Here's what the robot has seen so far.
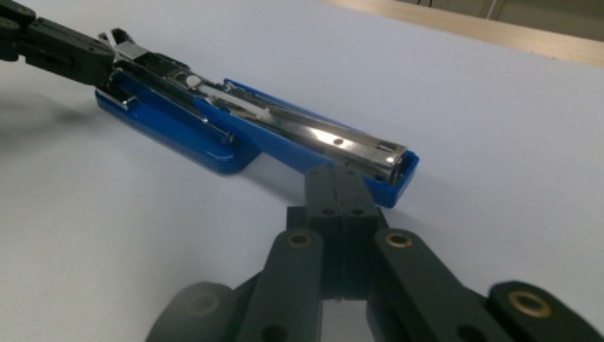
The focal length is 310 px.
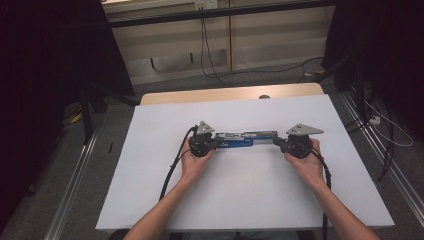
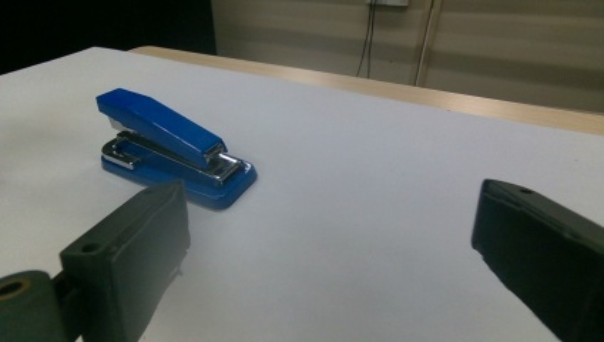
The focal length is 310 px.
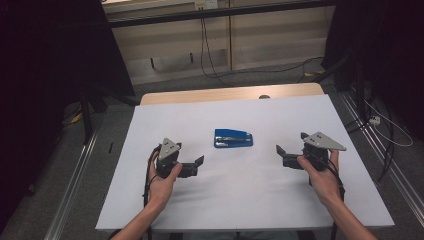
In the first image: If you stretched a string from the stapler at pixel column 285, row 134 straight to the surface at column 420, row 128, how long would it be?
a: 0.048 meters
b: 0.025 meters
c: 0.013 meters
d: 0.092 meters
d
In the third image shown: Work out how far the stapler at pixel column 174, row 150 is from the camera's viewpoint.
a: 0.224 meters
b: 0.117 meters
a
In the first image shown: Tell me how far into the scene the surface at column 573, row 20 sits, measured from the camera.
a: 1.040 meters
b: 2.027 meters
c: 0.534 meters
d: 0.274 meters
a
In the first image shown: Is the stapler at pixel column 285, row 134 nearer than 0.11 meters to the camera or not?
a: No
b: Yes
a
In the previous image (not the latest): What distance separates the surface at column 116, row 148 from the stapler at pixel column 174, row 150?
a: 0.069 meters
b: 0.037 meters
a
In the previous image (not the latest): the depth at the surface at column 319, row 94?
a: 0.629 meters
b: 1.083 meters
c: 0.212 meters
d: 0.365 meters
d
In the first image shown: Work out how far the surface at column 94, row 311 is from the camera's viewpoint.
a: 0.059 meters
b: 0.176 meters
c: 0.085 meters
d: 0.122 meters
d
